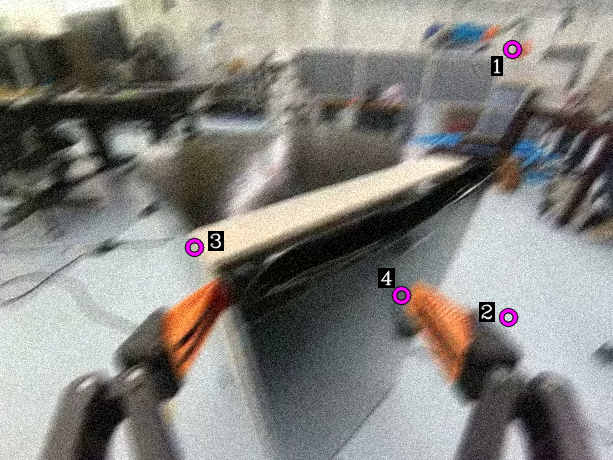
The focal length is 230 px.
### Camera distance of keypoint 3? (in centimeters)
20.2 cm

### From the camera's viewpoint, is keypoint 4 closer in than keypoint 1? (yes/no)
Yes

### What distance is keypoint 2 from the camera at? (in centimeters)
105.8 cm

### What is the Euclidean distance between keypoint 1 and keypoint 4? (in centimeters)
449.6 cm

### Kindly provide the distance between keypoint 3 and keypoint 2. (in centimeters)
142.7 cm

